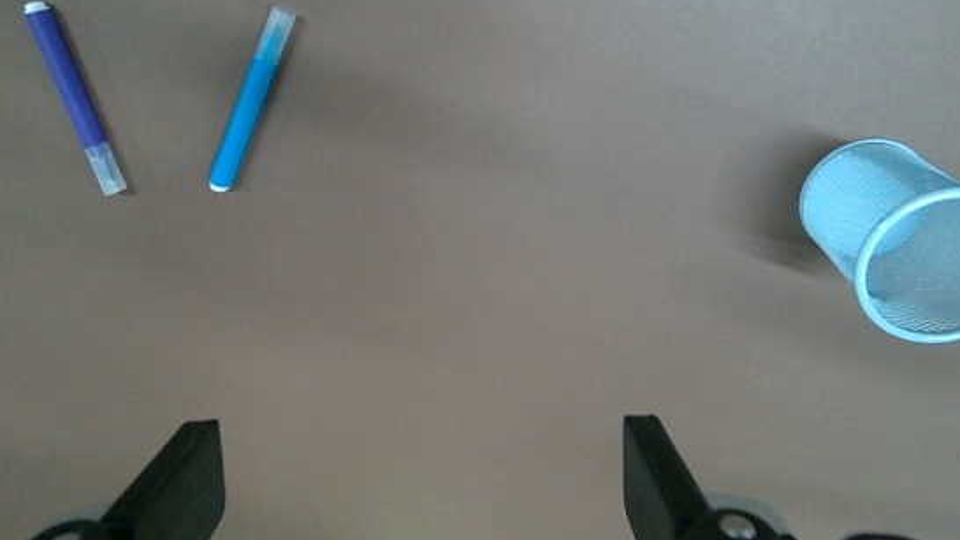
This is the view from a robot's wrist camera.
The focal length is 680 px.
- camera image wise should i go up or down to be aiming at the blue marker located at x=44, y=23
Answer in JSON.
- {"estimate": "up"}
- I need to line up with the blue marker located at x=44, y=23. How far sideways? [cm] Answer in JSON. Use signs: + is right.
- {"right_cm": -25.7}
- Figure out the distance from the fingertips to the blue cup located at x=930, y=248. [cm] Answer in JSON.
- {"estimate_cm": 38.8}
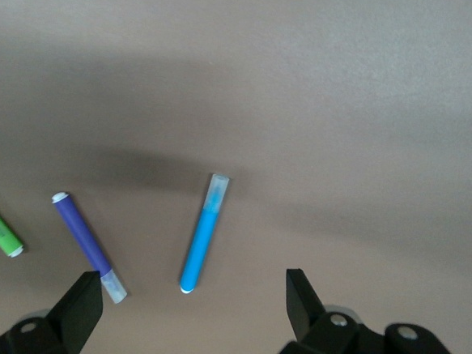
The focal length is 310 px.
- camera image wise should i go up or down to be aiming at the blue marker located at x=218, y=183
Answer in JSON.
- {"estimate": "up"}
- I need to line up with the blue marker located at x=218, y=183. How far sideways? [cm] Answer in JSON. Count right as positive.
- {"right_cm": 1.6}
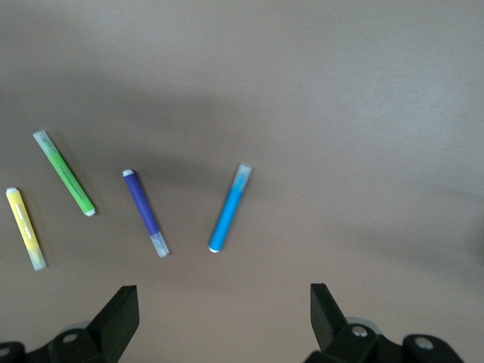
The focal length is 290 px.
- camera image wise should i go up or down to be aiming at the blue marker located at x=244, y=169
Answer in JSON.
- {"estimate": "up"}
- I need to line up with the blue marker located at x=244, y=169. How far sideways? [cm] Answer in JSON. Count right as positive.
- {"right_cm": 1.4}
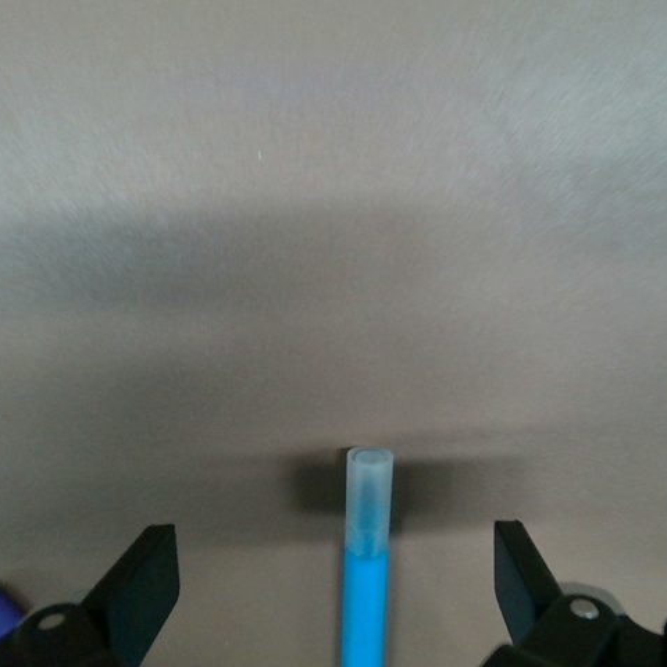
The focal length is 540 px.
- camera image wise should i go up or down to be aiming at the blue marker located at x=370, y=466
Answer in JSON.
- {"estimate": "up"}
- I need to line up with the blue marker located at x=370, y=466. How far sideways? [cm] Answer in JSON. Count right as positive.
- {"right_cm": 1.1}
